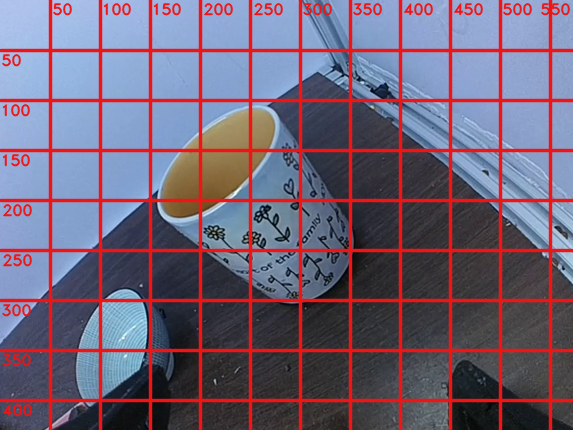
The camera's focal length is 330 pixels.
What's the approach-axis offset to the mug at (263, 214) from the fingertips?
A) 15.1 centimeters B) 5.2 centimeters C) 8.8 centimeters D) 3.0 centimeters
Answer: C
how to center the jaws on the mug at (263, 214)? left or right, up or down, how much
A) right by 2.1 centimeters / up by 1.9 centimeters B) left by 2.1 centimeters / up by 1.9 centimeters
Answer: B
